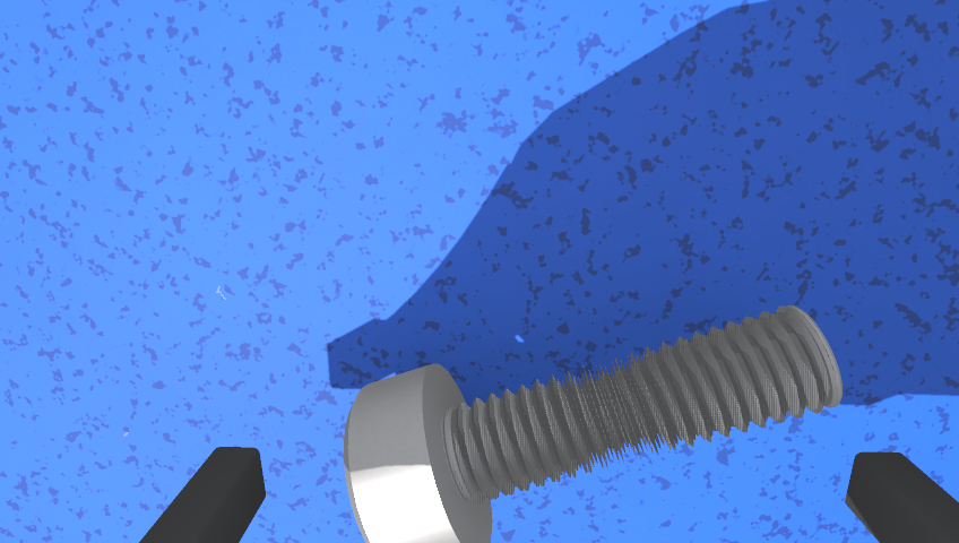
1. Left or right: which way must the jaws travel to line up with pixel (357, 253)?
My answer: left.
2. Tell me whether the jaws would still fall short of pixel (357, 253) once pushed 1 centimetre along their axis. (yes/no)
yes
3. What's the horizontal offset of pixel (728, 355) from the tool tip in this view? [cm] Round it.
It's 3 centimetres right.
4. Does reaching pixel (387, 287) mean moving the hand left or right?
For pixel (387, 287), it's left.
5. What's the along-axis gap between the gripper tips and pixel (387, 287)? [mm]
I'd say 30 millimetres.
